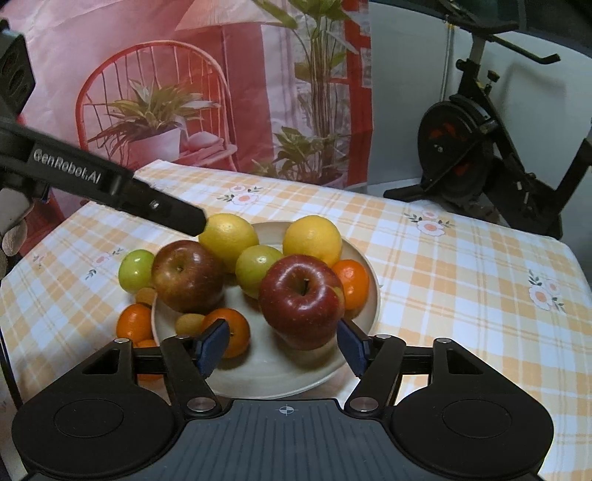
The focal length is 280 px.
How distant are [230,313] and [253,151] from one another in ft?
2.18

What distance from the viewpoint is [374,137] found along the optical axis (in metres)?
1.19

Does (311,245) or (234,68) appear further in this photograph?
(234,68)

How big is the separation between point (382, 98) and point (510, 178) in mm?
679

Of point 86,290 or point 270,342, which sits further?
point 86,290

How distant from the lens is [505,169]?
0.74 m

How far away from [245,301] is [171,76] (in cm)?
60.0

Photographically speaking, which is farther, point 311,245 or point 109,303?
point 109,303

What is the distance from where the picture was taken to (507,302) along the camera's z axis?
0.692 ft

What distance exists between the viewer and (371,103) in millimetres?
805

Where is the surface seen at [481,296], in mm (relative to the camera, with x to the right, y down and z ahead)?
(198, 38, 222)

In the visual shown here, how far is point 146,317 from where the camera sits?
0.21 m

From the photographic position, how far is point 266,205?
380mm

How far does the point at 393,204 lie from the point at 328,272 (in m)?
0.23

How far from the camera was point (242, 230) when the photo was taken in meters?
0.25

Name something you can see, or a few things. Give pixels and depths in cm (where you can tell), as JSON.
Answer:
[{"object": "dark red apple", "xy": [302, 302], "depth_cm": 17.5}, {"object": "orange", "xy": [133, 328], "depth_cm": 20.4}, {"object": "yellow-green fruit", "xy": [257, 270]}, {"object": "red plant-print curtain", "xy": [185, 93], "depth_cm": 56.3}, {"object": "green fruit", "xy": [135, 270], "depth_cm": 24.6}, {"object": "cream plate", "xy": [370, 303], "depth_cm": 21.1}]

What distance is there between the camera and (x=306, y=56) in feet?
2.07

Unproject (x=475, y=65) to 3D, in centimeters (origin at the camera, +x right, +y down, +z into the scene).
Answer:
(74.5, -75.1, 67.2)
